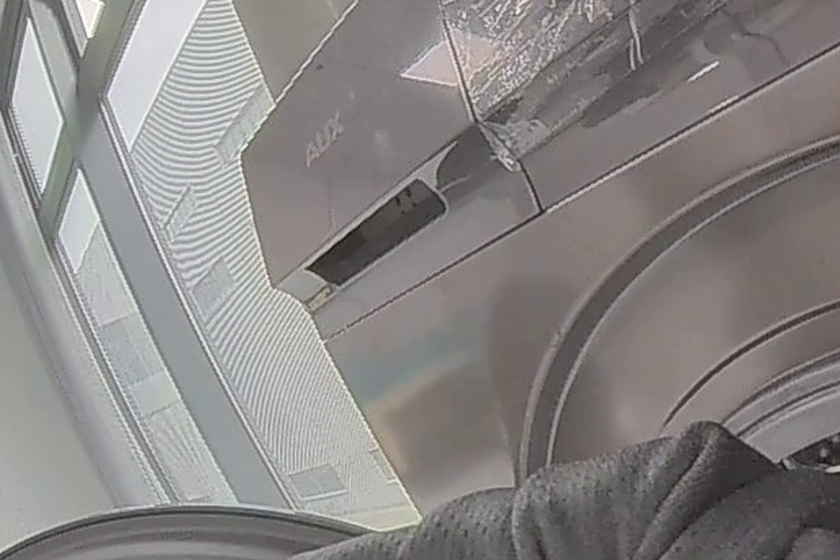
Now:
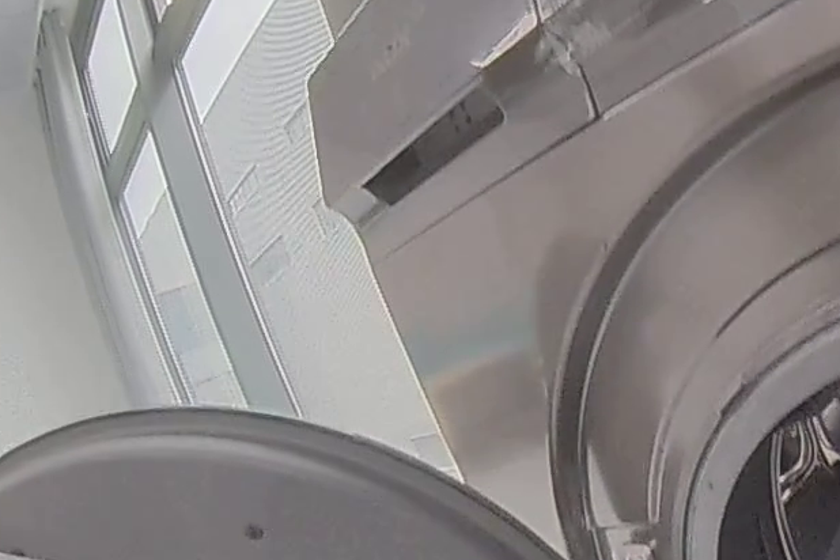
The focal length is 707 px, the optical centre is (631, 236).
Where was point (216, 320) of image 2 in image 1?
[161, 349]
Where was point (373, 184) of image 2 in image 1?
[317, 265]
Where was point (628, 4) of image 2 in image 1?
[565, 104]
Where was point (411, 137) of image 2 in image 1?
[353, 223]
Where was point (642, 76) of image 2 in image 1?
[585, 172]
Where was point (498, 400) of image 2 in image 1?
[462, 459]
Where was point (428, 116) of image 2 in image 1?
[370, 202]
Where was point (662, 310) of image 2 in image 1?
[621, 389]
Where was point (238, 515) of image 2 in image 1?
out of view
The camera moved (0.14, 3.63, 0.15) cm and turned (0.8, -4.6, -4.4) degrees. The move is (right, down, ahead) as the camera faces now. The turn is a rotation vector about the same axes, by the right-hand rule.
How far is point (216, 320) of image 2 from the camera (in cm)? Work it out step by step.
Same point in image 1: (161, 349)
Lens distortion: too large to triangulate
Depth ≈ 233.4 cm
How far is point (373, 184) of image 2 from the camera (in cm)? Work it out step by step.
Same point in image 1: (317, 265)
Lens distortion: too large to triangulate
Depth ≈ 35.8 cm
